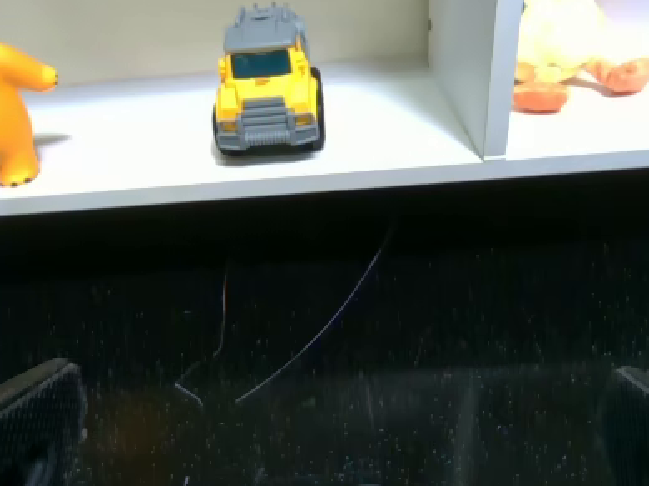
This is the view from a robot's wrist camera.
how far left or right do the fingers have to go to be in line with the yellow truck -> 4cm to the left.
if the hand moves 10cm straight ahead, does it still fall short of the yellow truck -> Yes.
